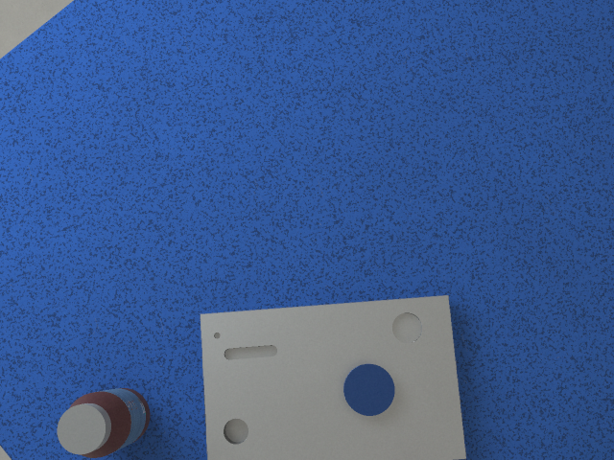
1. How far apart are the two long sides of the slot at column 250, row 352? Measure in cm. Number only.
0.8
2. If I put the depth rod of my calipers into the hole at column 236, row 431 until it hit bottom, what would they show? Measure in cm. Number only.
1.3
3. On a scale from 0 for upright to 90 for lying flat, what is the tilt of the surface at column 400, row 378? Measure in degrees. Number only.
90
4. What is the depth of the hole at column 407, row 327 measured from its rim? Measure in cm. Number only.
0.4
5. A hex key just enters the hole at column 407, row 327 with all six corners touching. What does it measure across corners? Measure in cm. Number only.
2.2
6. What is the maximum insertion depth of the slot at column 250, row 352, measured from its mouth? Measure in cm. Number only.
0.5
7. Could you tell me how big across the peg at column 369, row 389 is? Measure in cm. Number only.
3.7
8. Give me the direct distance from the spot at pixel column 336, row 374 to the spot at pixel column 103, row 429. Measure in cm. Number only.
17.0
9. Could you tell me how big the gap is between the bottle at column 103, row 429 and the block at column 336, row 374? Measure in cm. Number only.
4.4
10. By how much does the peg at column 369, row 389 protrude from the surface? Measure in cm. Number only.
0.8
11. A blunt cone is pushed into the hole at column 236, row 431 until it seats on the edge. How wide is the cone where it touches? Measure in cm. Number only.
1.8
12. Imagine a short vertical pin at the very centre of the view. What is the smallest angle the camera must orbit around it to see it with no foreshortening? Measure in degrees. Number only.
80
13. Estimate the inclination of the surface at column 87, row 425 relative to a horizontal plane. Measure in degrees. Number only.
0
